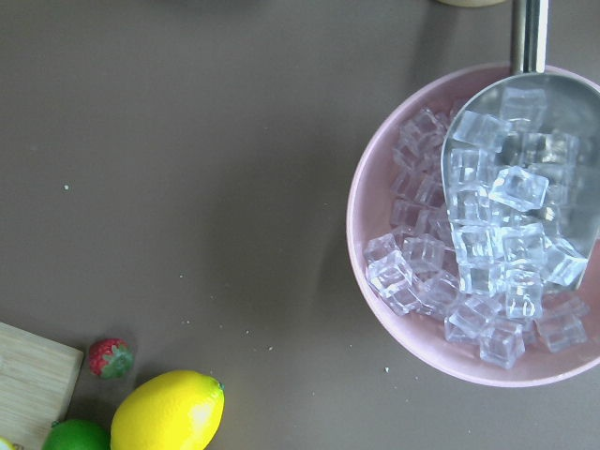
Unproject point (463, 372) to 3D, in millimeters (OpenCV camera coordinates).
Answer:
(101, 93, 269)

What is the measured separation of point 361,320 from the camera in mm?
366

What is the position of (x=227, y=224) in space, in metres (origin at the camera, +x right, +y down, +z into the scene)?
(-0.063, 0.001, 0.372)

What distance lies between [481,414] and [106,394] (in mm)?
319

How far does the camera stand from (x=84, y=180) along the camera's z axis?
1.236 feet

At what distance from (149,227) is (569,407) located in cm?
38.5

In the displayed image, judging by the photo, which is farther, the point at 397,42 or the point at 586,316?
the point at 397,42

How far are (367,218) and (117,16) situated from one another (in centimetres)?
28.0

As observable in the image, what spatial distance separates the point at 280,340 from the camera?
0.369 m

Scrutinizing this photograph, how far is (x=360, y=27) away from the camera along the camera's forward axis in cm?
36.8

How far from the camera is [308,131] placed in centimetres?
37.0

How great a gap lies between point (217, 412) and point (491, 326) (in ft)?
0.687

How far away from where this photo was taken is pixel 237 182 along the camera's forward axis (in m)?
0.372

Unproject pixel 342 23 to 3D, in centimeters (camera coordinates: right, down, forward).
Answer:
(3.5, -17.0, 36.9)

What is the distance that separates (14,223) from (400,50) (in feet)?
1.200

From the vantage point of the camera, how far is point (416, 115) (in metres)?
0.296

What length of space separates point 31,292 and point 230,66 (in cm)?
26.2

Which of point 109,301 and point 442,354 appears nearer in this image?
point 442,354

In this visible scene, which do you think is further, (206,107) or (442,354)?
(206,107)

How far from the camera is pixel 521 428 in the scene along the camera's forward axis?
36.0 cm

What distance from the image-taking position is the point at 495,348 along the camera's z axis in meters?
0.283
